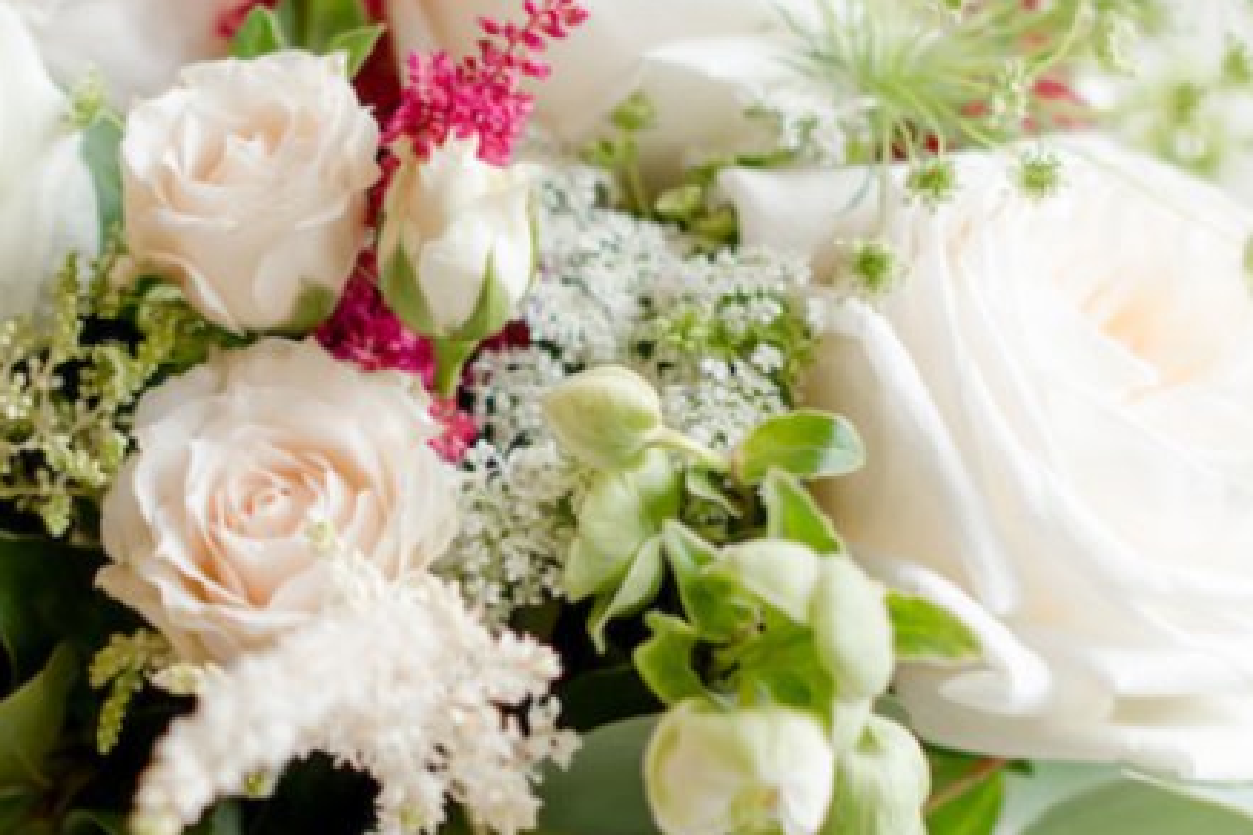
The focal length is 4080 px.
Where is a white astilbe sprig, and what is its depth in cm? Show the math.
Location: (374, 724)
Endpoints: (156, 747), (554, 704)
Apparent span = sqrt((554 - 156)**2 + (747 - 704)**2) = 400 px
Actual span ~ 5.3 cm
Depth = focal length * actual span / apparent span = 4080 * 5.3 / 400 = 54.1 cm
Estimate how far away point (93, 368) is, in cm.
58.3
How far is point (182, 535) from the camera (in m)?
0.553
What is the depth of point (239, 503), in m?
0.551
